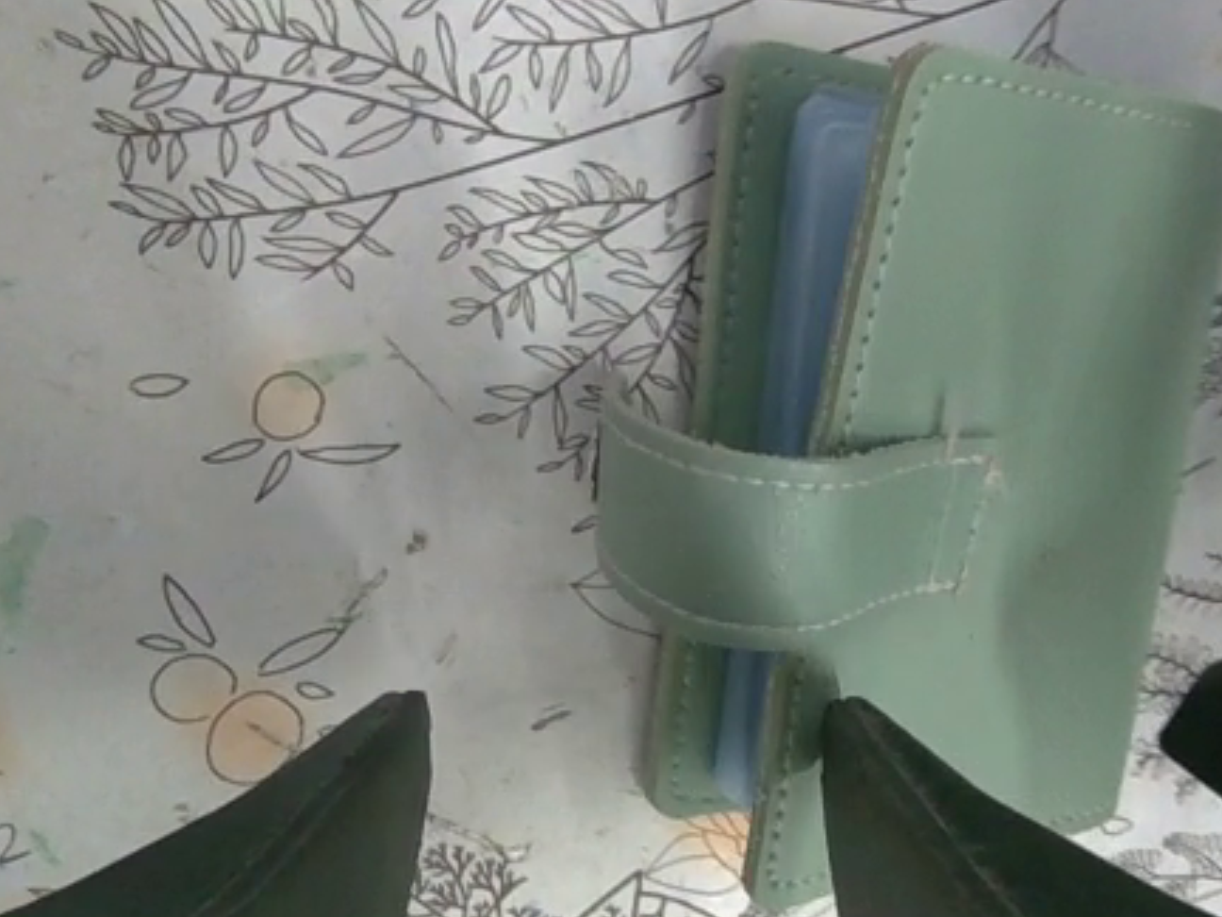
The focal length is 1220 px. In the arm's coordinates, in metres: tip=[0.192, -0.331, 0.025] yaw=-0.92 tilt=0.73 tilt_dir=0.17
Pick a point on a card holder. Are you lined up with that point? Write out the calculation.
Card holder: pixel (934, 553)
Spot straight below the gripper: (574, 669)
Offset right in the image ≈ 0.035 m
Offset up in the image ≈ 0.020 m
Image right, in the arm's axes = (cos(yaw), sin(yaw)) = (cos(-0.92), sin(-0.92)) = (0.606, -0.796)
Image up, in the arm's axes = (-sin(yaw), cos(yaw)) = (0.796, 0.606)
Move = offset right * image right + offset up * image up = 0.035 * (0.606, -0.796) + 0.020 * (0.796, 0.606) = (0.037, -0.016) m
New position = tip + move = (0.192, -0.331) + (0.037, -0.016) = (0.229, -0.347) m
Length of the move = sqrt(0.037^2 + (-0.016)^2) = 0.040 m
Lined up (within 0.02 m)? 0.040 >= 0.02, so no
